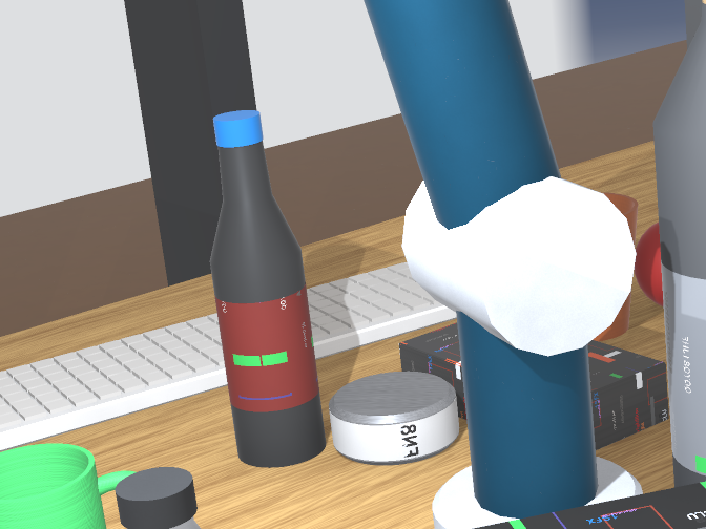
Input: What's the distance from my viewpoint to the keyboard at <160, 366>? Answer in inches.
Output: 47.9in
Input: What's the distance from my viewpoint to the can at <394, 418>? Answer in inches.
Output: 40.4in
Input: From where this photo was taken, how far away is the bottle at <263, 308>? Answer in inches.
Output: 40.2in
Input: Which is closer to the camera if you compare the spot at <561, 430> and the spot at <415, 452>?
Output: the spot at <561, 430>
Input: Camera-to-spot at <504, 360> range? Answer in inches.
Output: 33.1in
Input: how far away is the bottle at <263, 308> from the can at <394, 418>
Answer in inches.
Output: 4.3in
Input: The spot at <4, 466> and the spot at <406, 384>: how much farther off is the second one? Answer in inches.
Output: 6.5in
